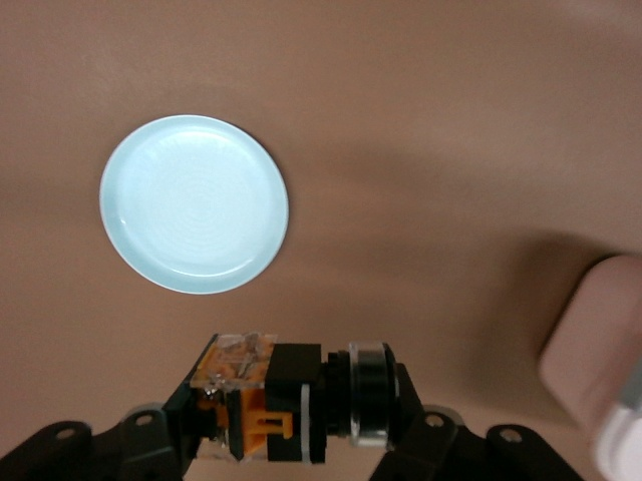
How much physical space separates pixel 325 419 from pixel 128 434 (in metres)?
0.055

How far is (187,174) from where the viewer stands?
15.54 inches

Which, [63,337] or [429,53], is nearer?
[429,53]

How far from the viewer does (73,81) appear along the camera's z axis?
36.7cm

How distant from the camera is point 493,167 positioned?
1.409 ft

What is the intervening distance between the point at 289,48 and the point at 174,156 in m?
0.156

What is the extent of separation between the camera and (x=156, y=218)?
406mm

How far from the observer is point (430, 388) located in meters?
0.510

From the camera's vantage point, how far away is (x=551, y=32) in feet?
1.290

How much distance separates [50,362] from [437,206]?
48.2 centimetres

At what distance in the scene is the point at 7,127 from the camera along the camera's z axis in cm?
37.3

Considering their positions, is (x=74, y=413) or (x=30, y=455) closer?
(x=30, y=455)

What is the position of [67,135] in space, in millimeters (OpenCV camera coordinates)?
(-253, -108, 380)

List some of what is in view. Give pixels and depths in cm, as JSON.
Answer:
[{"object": "orange switch", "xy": [291, 401], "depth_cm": 11.6}]

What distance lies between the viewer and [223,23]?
0.364 metres

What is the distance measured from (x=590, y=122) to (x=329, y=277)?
1.102 feet

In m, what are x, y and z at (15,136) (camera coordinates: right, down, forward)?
(-0.301, -0.105, 0.376)
